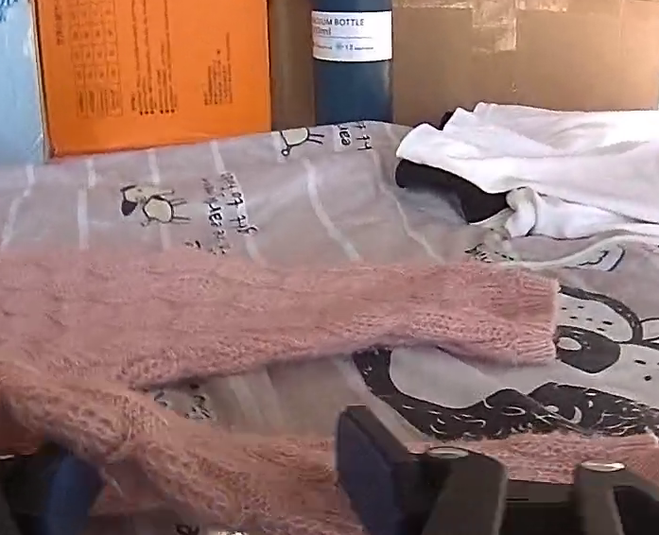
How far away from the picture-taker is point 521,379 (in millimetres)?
250

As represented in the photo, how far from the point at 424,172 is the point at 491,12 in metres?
0.281

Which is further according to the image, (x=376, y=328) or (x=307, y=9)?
(x=307, y=9)

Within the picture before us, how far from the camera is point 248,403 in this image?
232 mm

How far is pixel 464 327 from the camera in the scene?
0.854ft

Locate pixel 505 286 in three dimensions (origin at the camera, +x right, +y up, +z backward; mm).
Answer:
(74, -8, -289)

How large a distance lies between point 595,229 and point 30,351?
0.988ft

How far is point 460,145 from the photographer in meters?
0.411

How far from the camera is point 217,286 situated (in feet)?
0.933

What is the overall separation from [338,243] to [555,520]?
0.931ft

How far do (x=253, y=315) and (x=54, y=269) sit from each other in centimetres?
10.5

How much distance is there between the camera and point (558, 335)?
0.913ft

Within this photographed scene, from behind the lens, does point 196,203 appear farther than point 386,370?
Yes

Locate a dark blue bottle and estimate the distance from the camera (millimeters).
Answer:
[351, 3], 525 millimeters

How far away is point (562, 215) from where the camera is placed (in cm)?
38.2

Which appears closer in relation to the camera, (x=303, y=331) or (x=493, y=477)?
(x=493, y=477)

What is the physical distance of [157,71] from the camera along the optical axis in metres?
0.578

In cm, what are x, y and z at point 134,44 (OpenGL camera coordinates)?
(-16.2, 19.0, -56.5)
